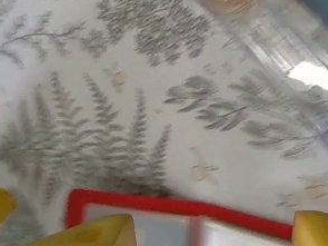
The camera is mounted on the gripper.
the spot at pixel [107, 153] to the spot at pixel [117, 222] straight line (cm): 18.6
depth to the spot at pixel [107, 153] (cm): 27.2
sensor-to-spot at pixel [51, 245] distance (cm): 8.1
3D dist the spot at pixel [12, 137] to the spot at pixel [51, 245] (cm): 25.9
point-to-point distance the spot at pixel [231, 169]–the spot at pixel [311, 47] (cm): 7.4
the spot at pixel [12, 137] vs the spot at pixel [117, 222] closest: spot at pixel [117, 222]
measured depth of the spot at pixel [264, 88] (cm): 20.8
